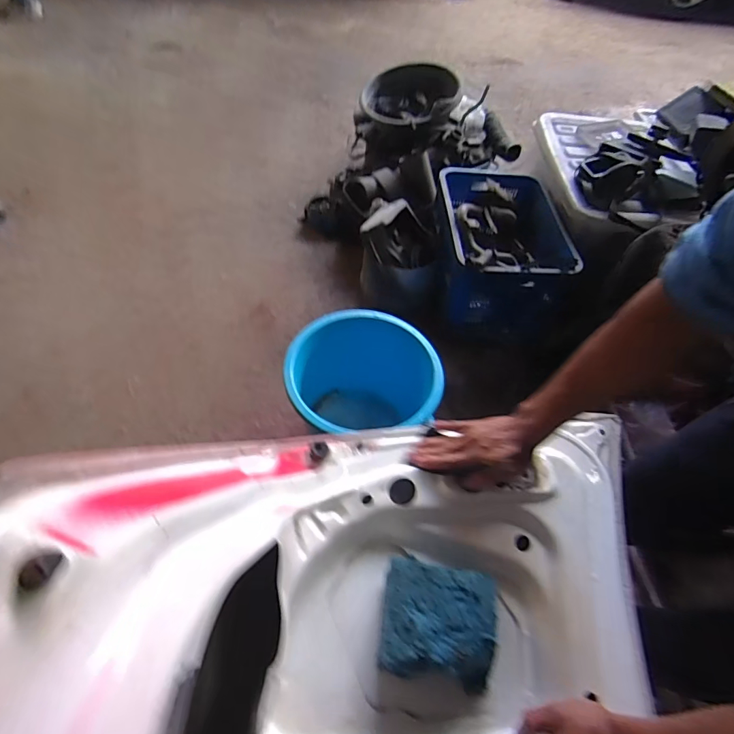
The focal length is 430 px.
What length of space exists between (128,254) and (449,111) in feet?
4.603

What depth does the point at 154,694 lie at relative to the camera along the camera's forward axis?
0.192 m

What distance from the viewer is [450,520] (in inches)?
20.83

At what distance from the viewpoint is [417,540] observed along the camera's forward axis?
1.712 ft

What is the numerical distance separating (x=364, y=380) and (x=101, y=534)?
1013mm

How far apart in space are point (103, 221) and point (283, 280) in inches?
29.24

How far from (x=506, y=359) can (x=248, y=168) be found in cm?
148.4

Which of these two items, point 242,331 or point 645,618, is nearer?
point 645,618

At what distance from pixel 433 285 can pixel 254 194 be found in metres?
1.060

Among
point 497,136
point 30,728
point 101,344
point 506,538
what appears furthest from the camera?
point 497,136

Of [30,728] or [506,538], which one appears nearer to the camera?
[30,728]

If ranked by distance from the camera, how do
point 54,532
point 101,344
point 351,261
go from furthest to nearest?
point 351,261
point 101,344
point 54,532

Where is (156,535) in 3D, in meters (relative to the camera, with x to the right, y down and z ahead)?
(-0.116, 0.093, 0.237)

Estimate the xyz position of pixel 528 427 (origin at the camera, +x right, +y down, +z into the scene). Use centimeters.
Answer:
(19.3, 7.3, 51.2)

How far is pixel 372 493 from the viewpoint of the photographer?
52.7 cm

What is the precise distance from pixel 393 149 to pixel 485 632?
1.925 m

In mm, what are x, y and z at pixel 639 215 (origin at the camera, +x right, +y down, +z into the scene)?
(845, -471, 1333)

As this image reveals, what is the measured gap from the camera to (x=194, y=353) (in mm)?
1370

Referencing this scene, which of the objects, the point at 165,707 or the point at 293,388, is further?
the point at 293,388

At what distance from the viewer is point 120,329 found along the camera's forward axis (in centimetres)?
146.4

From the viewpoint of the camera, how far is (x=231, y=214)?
1851 millimetres

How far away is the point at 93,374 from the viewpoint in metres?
1.363

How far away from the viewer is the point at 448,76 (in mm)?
1962
